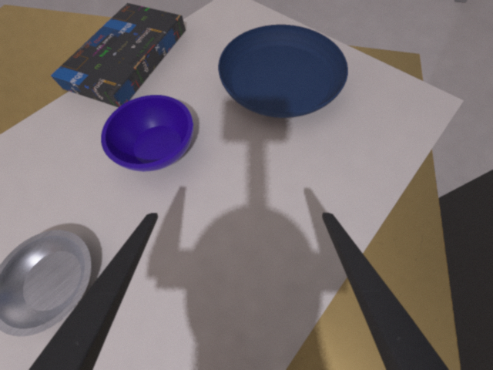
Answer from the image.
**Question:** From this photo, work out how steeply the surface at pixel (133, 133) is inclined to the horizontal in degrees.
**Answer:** 47 degrees.

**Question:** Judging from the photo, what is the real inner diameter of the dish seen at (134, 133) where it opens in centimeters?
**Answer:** 7 cm.

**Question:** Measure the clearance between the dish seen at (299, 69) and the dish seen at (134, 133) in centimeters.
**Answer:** 4 cm.

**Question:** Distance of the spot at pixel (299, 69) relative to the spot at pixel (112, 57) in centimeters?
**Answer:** 20 cm.

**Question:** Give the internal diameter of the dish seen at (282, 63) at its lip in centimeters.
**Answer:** 13 cm.

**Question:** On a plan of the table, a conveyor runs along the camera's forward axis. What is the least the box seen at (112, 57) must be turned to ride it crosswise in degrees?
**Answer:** 68 degrees.

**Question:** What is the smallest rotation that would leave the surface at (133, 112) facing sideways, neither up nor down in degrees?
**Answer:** 22 degrees.

